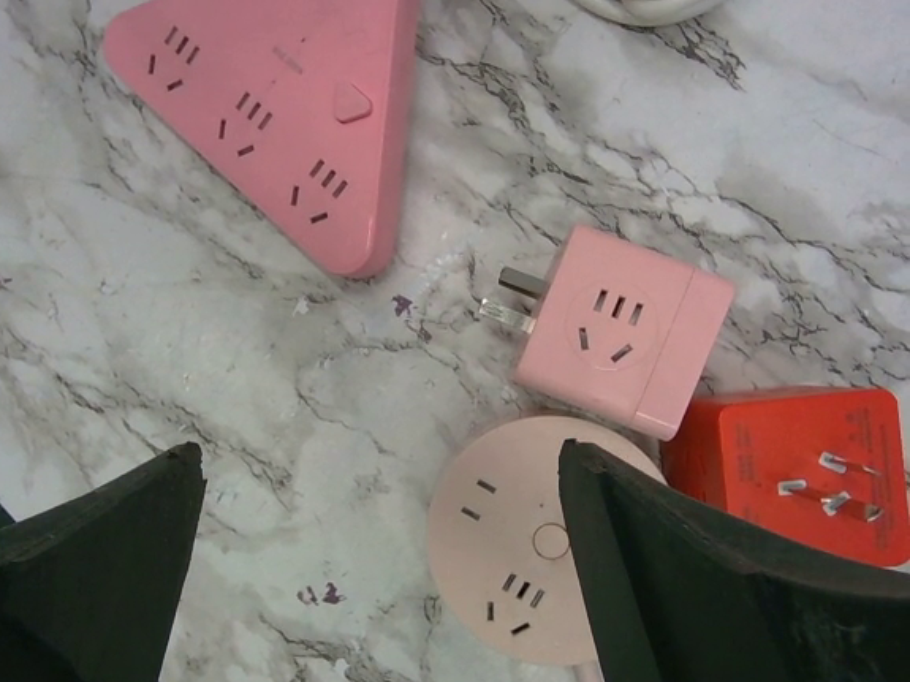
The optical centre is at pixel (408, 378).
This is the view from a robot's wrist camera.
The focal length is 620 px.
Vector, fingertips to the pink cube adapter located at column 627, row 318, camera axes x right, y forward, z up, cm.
[8.1, 6.2, 4.0]
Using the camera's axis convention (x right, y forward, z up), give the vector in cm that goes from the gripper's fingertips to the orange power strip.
[14.2, 6.3, -0.9]
